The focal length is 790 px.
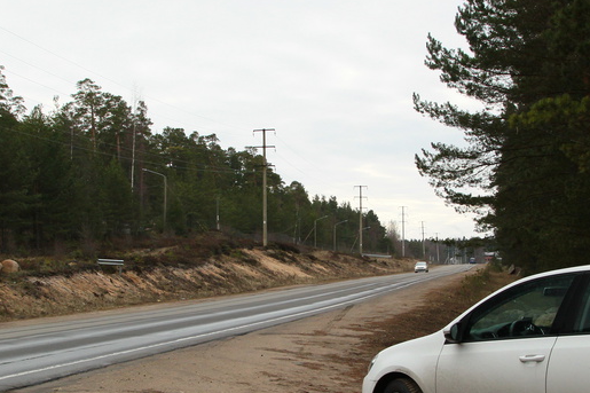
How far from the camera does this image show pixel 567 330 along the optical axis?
228 inches

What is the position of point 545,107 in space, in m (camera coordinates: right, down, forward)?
(4.50, -1.60, 14.28)

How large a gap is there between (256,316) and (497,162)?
10.3 meters

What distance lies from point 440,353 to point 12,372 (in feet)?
25.1

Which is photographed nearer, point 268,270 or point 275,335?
point 275,335

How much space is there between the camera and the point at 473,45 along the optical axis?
86.3ft

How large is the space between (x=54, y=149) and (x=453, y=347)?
5204cm

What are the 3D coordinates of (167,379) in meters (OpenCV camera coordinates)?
(-1.83, 2.63, 11.21)

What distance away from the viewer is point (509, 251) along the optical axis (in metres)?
47.4

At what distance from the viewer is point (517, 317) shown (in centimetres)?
631

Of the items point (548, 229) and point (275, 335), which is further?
point (548, 229)

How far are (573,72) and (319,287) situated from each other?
120ft

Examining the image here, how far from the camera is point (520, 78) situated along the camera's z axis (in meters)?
24.3

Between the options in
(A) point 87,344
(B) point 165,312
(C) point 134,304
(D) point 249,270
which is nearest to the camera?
(A) point 87,344

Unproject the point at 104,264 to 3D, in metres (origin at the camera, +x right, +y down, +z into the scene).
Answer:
(-9.85, 3.50, 40.50)

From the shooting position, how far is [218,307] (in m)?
32.0

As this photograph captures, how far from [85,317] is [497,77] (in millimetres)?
16605

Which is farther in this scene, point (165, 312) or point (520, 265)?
point (520, 265)

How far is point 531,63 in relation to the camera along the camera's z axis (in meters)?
23.9

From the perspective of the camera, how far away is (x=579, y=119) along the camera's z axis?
13716 millimetres

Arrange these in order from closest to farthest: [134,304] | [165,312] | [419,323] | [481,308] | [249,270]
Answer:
[481,308]
[419,323]
[165,312]
[134,304]
[249,270]

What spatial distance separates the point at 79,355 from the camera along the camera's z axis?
46.7ft

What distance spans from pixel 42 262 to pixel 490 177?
2110 centimetres
